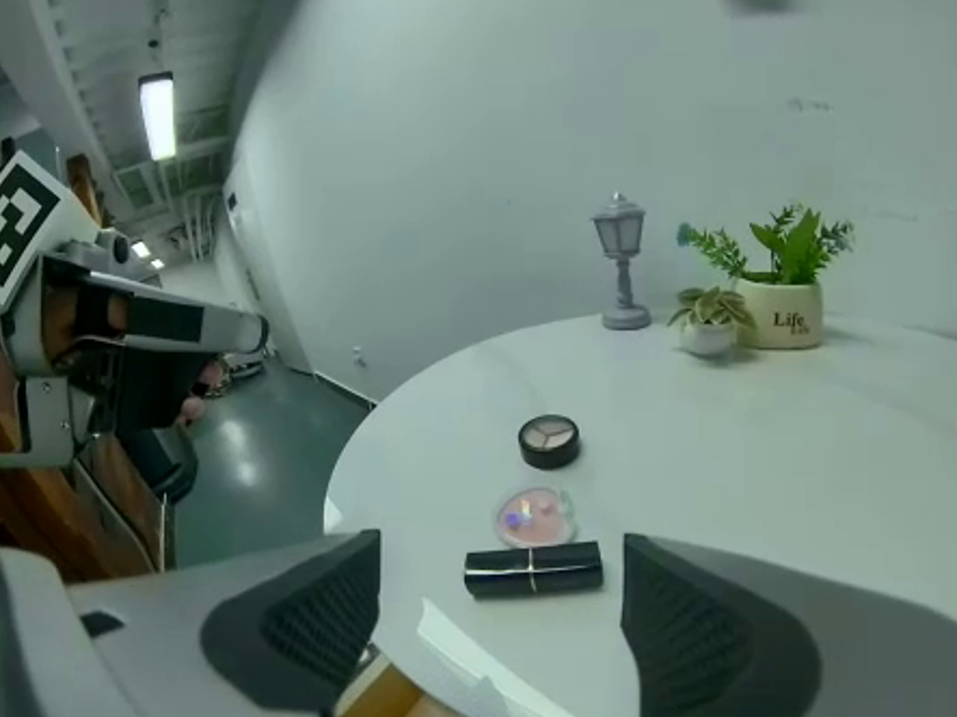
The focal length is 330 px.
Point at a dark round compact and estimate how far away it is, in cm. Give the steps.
Location: (545, 439)
Edge pixels: (519, 442), (580, 442)
Apparent size = 580 - 519 = 61 px
Actual size ≈ 4.7 cm
Distance from the camera = focal length × actual size / apparent size = 330 × 4.7 / 61 = 25.4 cm
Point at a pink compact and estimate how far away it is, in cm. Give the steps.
Location: (536, 519)
Edge pixels: (498, 519), (572, 514)
Apparent size = √((572 - 498)² + (519 - 514)²) = 74 px
Actual size ≈ 4.9 cm
Distance from the camera = focal length × actual size / apparent size = 330 × 4.9 / 74 = 21.9 cm
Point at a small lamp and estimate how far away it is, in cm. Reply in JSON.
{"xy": [618, 260], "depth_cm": 44.9}
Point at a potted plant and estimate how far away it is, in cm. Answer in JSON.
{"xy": [785, 283], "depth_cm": 31.6}
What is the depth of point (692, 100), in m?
0.379
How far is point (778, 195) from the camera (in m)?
0.365
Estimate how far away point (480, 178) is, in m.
0.723
